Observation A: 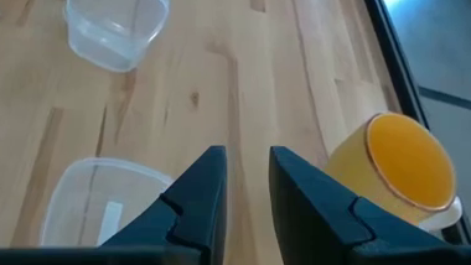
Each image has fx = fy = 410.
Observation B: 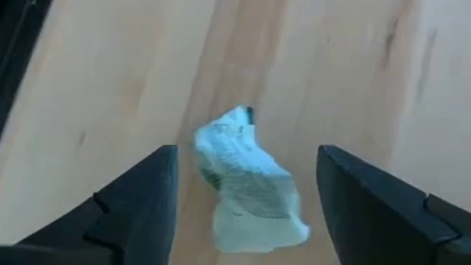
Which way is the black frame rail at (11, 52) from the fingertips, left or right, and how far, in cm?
Best guess: 9.7 cm left.

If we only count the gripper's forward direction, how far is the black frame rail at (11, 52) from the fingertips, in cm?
That'd be 6.9 cm.

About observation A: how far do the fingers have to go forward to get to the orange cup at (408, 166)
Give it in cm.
That'd be 19.9 cm.

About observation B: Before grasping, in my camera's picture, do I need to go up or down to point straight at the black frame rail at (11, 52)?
Head up to aim at the black frame rail at (11, 52).

